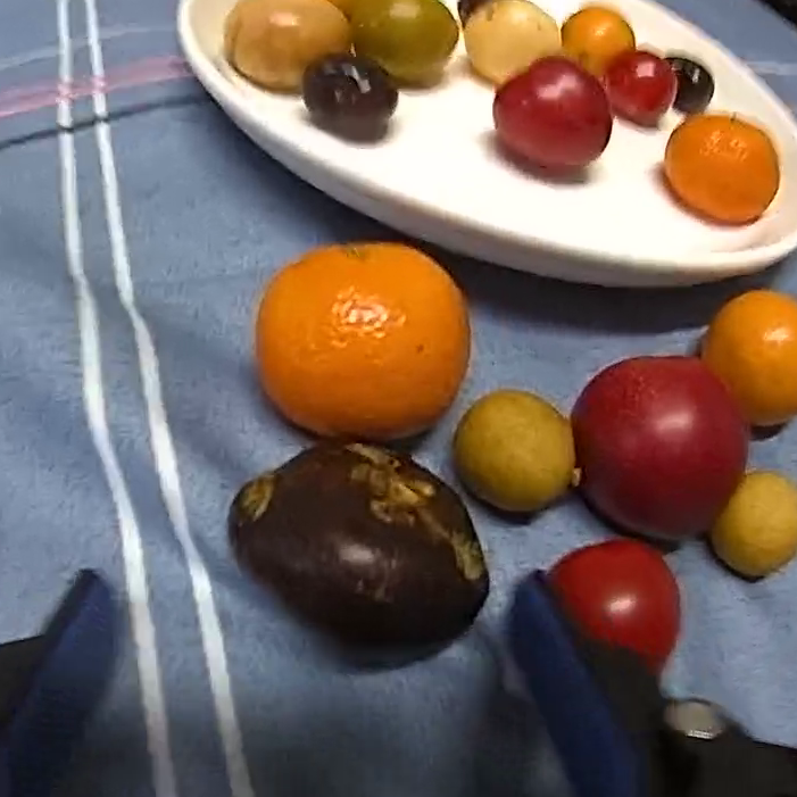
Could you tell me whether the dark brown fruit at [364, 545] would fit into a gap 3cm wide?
no
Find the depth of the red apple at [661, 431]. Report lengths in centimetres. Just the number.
12.9
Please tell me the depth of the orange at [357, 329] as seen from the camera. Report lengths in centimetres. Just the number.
13.3
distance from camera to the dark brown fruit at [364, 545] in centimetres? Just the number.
11.3
